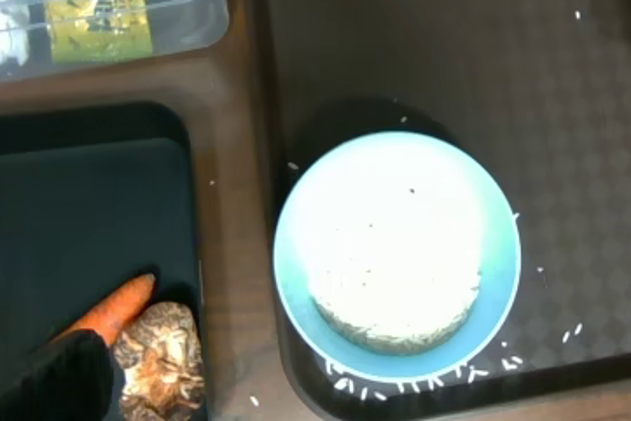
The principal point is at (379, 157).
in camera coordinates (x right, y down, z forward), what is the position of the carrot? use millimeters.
(-129, 75, 282)
